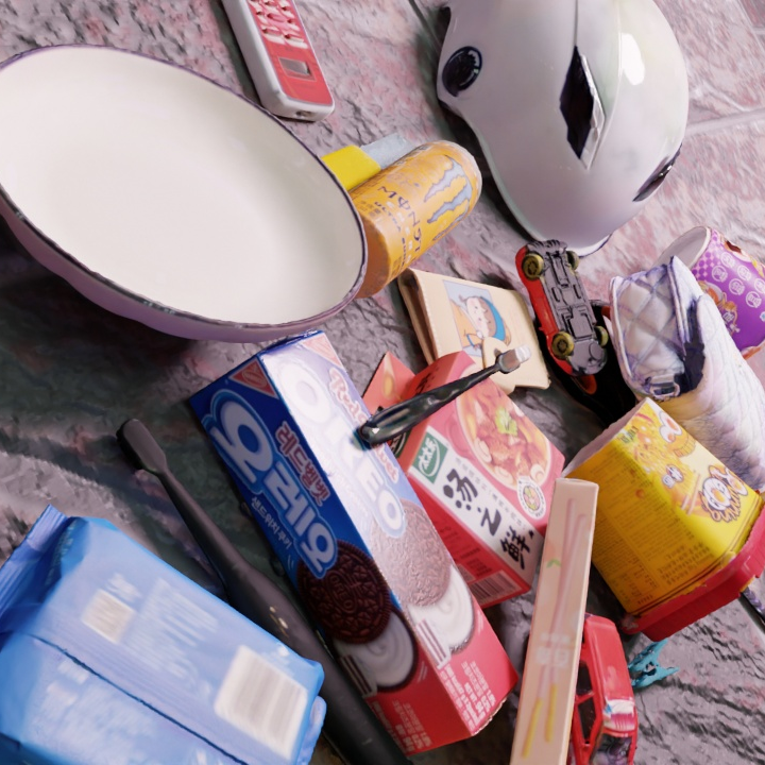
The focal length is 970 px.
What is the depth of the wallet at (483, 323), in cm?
66.0
